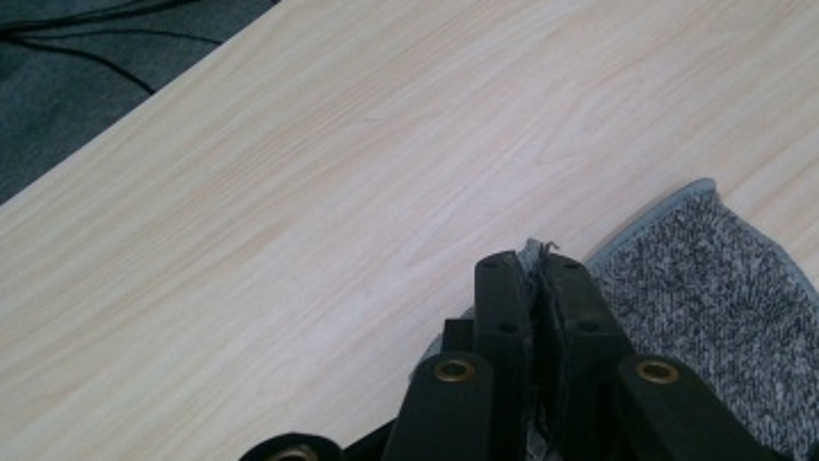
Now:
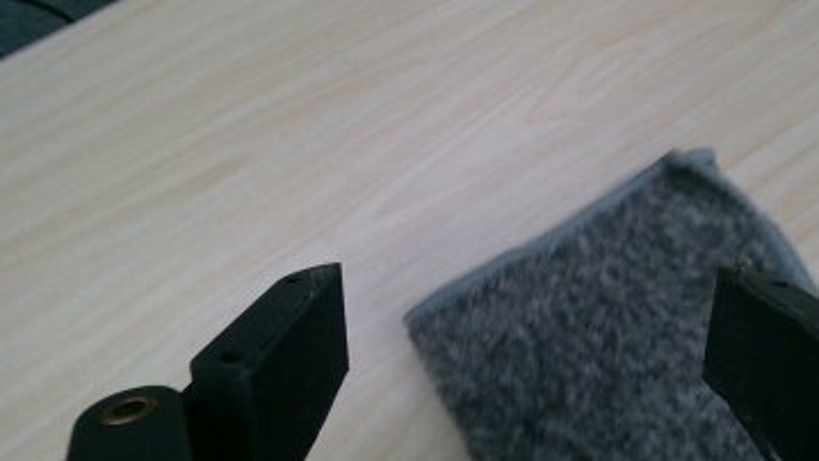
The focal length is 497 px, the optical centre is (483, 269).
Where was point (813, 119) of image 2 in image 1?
[814, 134]
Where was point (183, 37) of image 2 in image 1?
[223, 113]
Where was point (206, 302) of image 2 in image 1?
[268, 354]
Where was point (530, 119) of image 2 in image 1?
[541, 160]
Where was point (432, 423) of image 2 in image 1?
hidden
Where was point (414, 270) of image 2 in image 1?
[446, 312]
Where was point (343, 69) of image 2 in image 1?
[366, 129]
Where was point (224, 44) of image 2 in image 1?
[259, 115]
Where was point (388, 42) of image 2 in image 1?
[405, 98]
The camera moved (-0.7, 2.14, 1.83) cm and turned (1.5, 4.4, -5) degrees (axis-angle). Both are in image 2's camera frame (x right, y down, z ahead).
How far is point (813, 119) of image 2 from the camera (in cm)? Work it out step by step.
Match in image 1: (814, 134)
Lens distortion: small
Corrected for the turn = (814, 134) rotated by (-1.5, -4.4, 5) degrees = (769, 180)
Shift in y = 180 - 119 = 61 px
Pixels from centre = 180 - 269 = -89 px
Depth = (focal length · move down - pixels from centre · move ahead) / shift = (497 · 2.14 - (-89) · 1.83) / 61 = (1063.58 - (-162.87)) / 61 = 1226.45 / 61 = 20.1 cm
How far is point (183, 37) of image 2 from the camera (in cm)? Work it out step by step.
Match in image 1: (223, 113)
Lens distortion: small
Corrected for the turn = (223, 113) rotated by (-1.5, -4.4, 5) degrees = (190, 96)
Shift in y = 96 - 37 = 59 px
Pixels from centre = 96 - 269 = -173 px
Depth = (focal length · move down - pixels from centre · move ahead) / shift = (497 · 2.14 - (-173) · 1.83) / 59 = (1063.58 - (-316.59)) / 59 = 1380.17 / 59 = 23.4 cm
